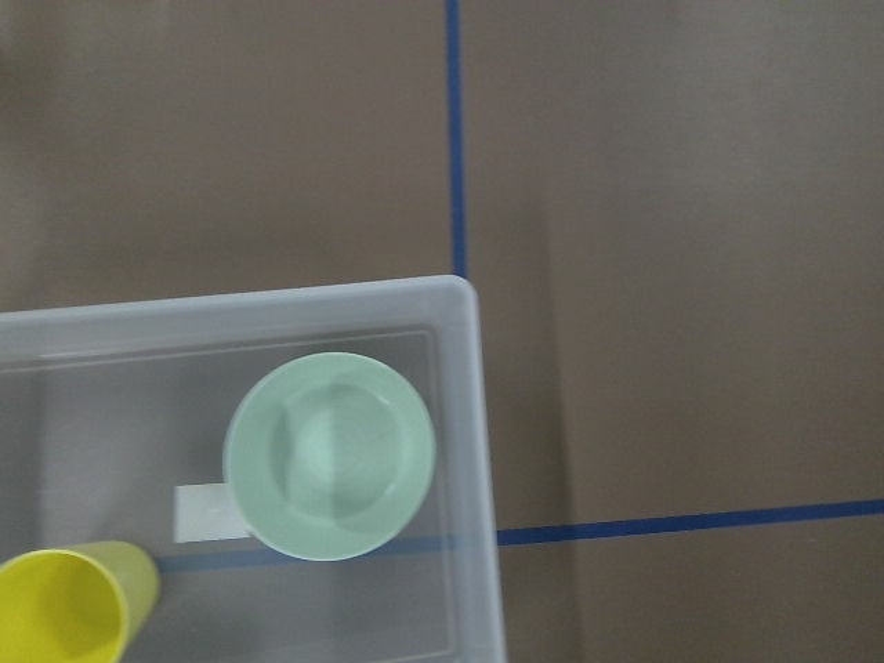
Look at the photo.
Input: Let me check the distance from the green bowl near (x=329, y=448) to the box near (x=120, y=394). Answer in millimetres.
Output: I'd say 136 mm.
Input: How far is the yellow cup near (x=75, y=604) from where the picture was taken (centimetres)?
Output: It's roughly 38.4 cm from the lens.
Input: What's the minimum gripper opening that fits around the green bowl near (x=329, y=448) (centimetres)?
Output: Around 12.1 cm across.
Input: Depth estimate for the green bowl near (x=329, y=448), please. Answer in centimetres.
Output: Its depth is about 41.7 cm.
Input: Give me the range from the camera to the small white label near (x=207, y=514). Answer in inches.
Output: Depth: 15.9 in.
